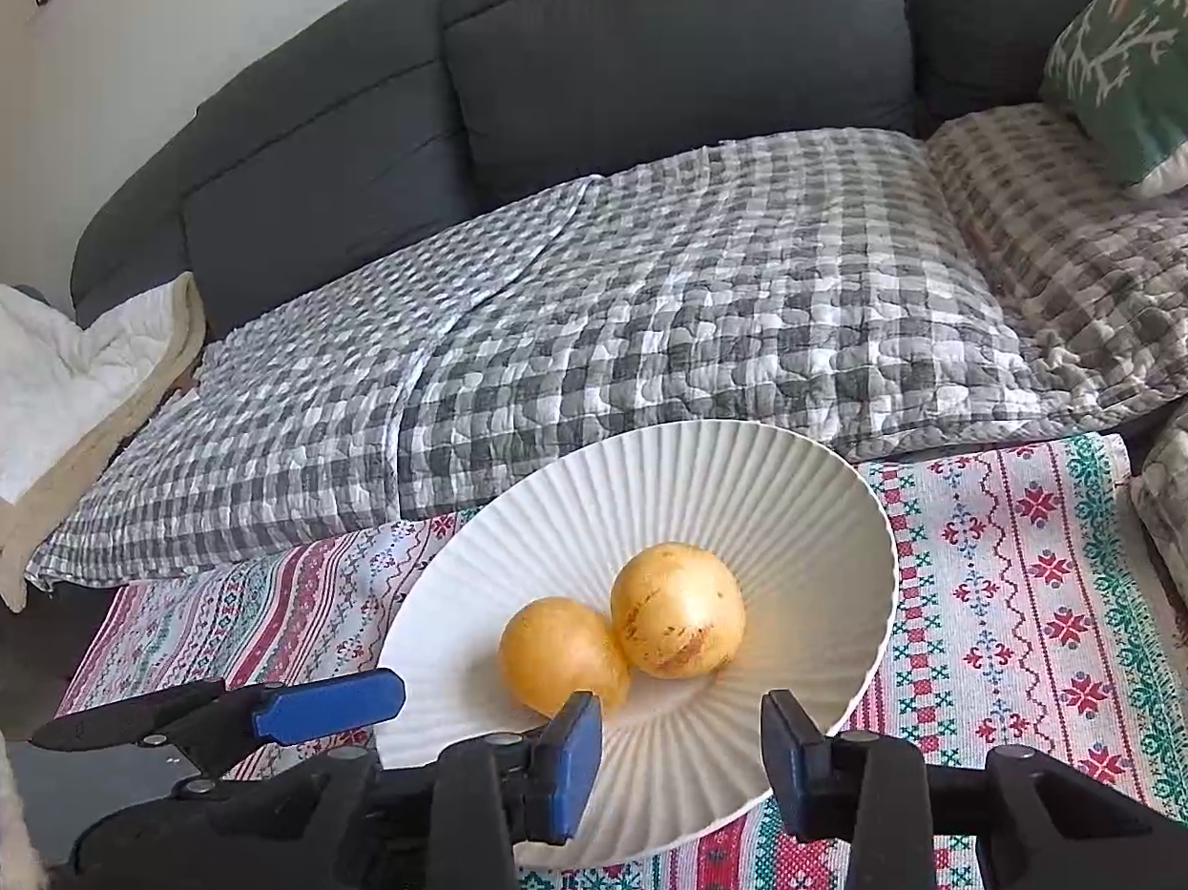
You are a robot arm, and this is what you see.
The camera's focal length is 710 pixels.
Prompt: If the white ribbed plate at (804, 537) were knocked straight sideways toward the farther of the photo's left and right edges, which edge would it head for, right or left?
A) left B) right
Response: A) left

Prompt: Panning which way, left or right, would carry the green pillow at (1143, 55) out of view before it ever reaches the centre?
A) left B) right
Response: A) left

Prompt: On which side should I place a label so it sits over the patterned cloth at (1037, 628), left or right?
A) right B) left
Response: A) right

